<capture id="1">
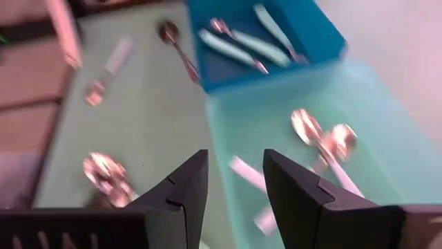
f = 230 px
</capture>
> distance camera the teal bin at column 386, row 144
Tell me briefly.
10.3 inches, roughly.
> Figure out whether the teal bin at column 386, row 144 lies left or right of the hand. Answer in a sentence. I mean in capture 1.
I'm going with right.
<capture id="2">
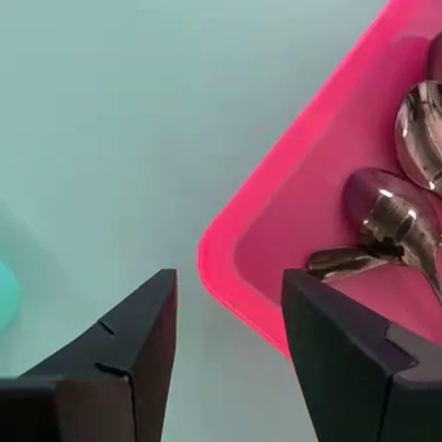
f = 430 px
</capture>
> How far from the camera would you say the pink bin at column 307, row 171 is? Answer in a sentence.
It's 8.9 inches away.
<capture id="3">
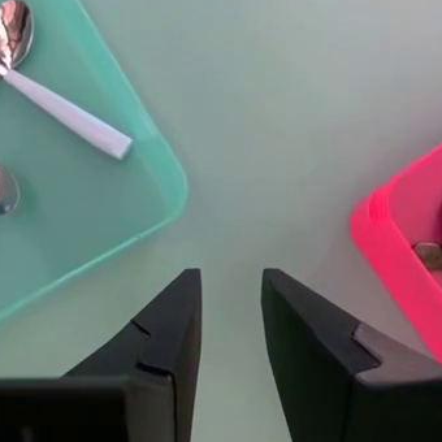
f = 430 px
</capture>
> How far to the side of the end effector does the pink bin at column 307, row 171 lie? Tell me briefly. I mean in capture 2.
1.8 inches right, more or less.
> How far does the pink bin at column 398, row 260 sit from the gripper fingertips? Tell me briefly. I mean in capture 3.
Around 5.6 inches to the pink bin at column 398, row 260.
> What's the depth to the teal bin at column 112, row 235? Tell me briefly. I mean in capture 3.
Depth: 10.0 inches.
